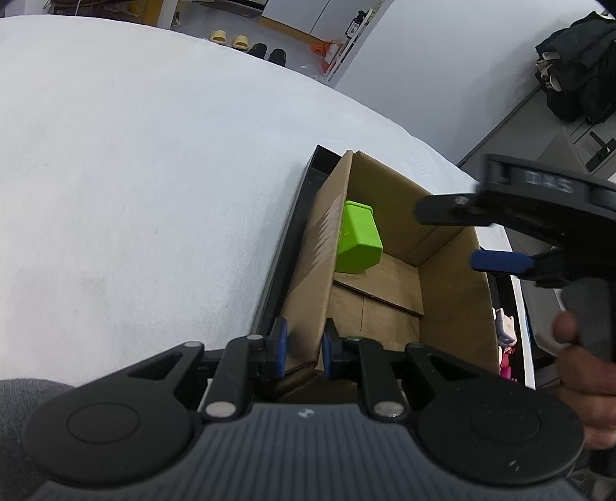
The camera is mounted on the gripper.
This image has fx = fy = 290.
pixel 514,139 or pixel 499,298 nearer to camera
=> pixel 499,298
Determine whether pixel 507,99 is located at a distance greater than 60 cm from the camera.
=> yes
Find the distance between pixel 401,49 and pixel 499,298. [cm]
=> roughly 132 cm
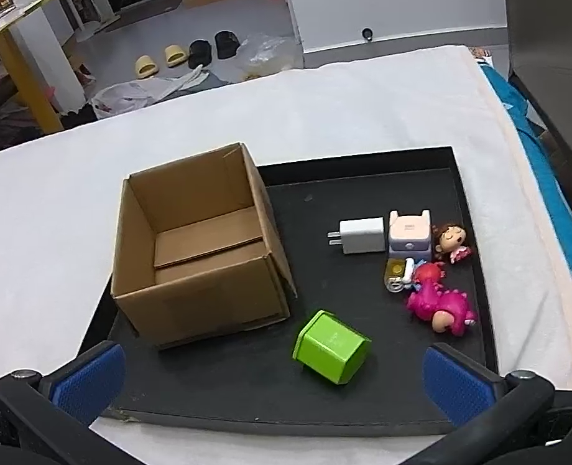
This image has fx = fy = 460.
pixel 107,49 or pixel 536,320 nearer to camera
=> pixel 536,320
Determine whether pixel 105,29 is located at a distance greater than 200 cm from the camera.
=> yes
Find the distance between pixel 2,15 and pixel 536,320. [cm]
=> roughly 158 cm
